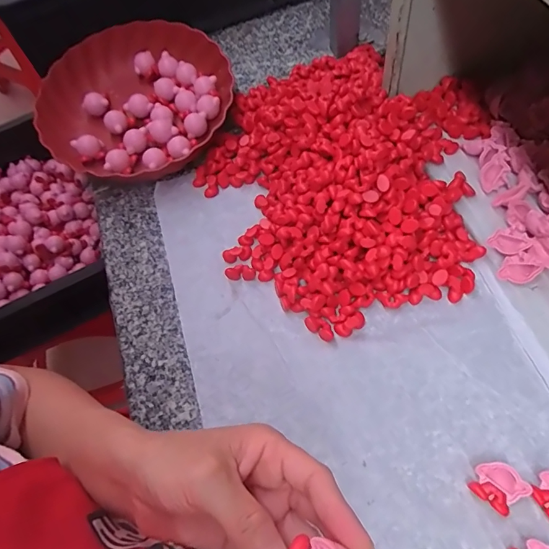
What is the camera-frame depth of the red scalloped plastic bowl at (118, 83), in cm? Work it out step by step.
Edges: (35, 100), (232, 100)
Real span parallel to the image plane ≈ 25.4 cm
Span in pixels = 232 - 35 = 197 px
Focal length ≈ 430 px
Depth = focal length * real span / span in pixels = 430 * 25.4 / 197 = 55.4 cm
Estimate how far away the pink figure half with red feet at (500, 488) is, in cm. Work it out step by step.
Edges: (476, 466), (518, 500)
Real span parallel to the image plane ≈ 4.2 cm
Span in pixels = sqrt((518 - 476)^2 + (500 - 466)^2) = 54 px
Depth = focal length * real span / span in pixels = 430 * 4.2 / 54 = 33.4 cm
